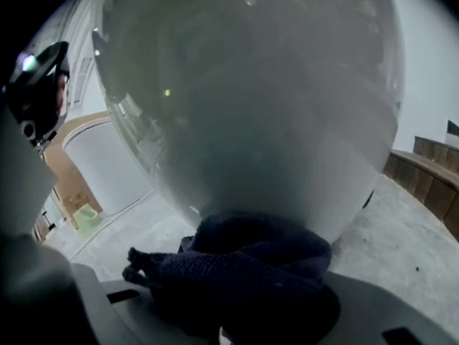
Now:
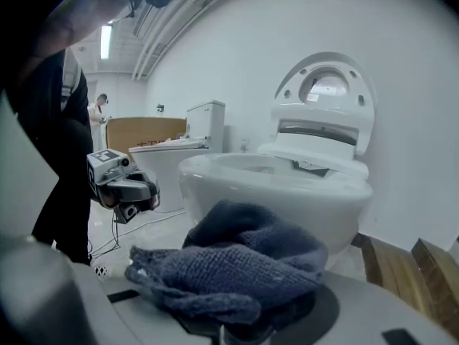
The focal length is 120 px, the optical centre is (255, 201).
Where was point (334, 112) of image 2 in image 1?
out of view
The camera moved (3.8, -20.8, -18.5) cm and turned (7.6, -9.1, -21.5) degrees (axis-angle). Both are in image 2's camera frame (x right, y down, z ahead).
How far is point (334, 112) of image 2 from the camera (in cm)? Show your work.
In image 1: out of view, so can't triangulate
Depth by eye ≈ 31.6 cm
